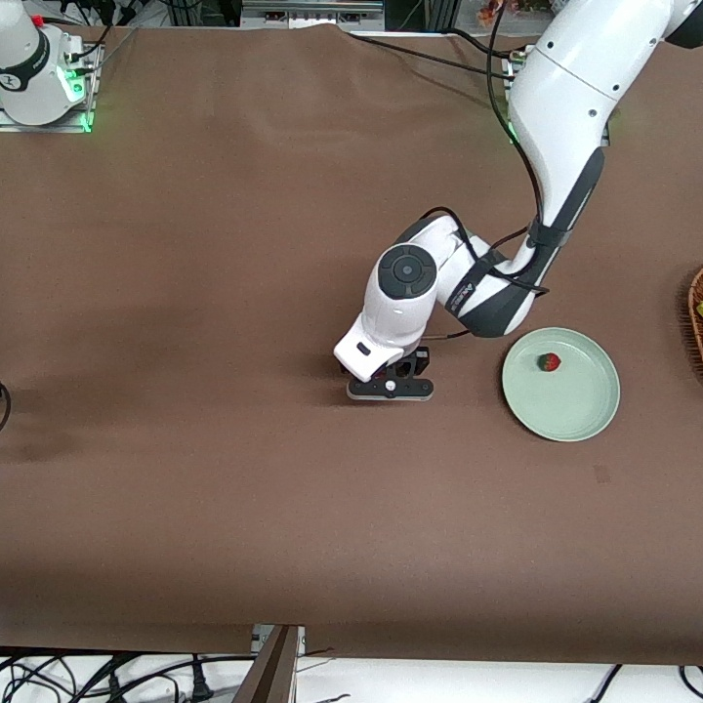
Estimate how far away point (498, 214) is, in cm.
119.6
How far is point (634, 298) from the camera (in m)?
1.146
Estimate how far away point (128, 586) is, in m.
0.987
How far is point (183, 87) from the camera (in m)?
1.288
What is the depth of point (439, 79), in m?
1.293
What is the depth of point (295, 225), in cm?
118.9
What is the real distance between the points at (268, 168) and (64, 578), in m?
0.799
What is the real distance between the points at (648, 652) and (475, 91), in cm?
104.4
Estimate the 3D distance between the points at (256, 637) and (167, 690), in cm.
14.8
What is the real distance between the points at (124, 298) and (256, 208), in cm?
29.7
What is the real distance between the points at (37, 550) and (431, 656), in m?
0.627
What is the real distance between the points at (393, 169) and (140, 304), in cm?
54.6
